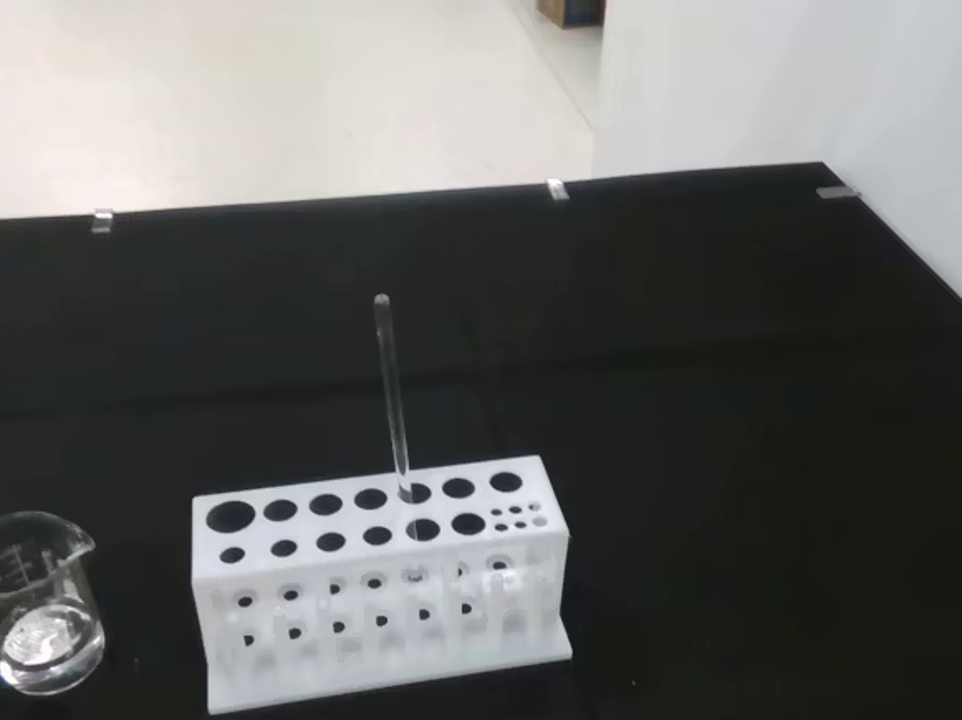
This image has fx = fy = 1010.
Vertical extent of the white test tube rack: 8.9 cm
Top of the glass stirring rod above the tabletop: 24.2 cm
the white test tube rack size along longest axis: 22.5 cm
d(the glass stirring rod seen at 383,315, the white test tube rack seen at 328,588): 18.1 cm
